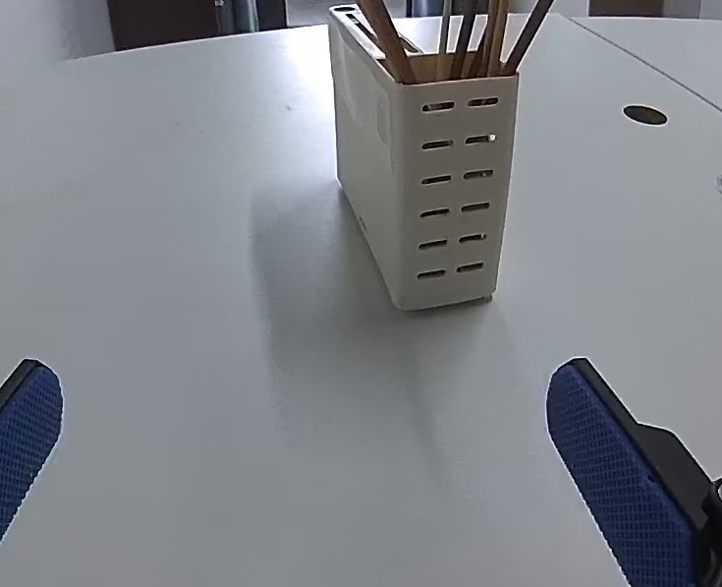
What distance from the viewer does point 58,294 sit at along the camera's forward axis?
44.0 centimetres

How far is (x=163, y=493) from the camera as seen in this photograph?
1.028 feet

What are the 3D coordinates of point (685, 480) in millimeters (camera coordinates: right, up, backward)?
(51, -31, -82)

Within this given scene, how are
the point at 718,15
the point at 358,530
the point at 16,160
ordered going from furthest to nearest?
the point at 718,15 > the point at 16,160 > the point at 358,530

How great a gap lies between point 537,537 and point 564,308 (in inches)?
7.44

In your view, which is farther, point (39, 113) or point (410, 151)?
point (39, 113)

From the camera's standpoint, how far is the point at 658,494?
0.081 m

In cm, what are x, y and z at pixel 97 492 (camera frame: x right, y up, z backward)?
(-14.6, -11.9, -31.0)

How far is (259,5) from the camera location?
3103 mm

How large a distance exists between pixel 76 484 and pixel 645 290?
16.76 inches

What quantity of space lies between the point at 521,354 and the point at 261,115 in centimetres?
46.7

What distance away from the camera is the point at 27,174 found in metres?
0.599

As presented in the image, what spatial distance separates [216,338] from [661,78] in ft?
2.536

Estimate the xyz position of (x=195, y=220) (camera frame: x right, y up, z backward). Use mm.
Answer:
(-151, 65, -535)

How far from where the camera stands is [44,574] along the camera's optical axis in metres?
0.272

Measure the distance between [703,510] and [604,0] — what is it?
2.563 meters

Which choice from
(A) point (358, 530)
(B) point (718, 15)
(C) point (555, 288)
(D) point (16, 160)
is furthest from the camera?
(B) point (718, 15)

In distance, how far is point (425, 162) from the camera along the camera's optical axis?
35.8 centimetres

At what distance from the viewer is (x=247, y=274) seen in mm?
476

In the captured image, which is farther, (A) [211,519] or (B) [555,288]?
(B) [555,288]

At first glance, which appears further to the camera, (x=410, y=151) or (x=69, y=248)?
(x=69, y=248)

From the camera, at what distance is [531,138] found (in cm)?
64.6

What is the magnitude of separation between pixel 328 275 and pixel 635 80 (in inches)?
24.27
